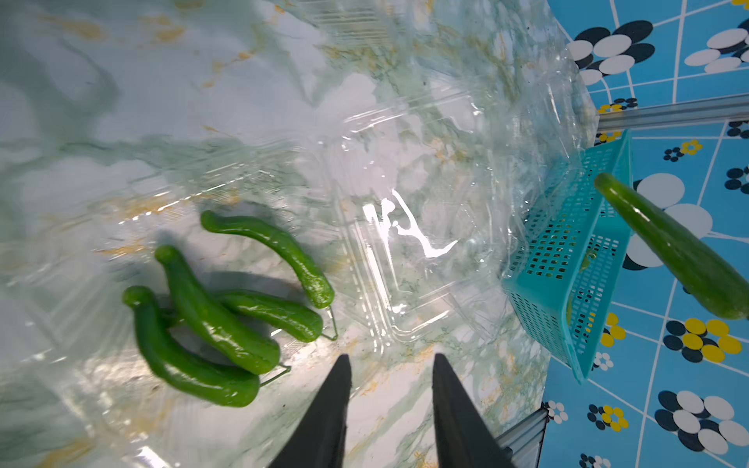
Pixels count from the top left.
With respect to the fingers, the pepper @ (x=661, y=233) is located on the right.
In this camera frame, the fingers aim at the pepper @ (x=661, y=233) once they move up.
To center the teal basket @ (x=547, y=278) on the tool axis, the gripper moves 22.0 cm right and 14.1 cm down.
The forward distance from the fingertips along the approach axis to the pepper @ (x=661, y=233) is 6.9 cm.
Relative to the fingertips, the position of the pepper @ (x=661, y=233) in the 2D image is higher.
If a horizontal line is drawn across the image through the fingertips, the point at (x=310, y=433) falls below it.
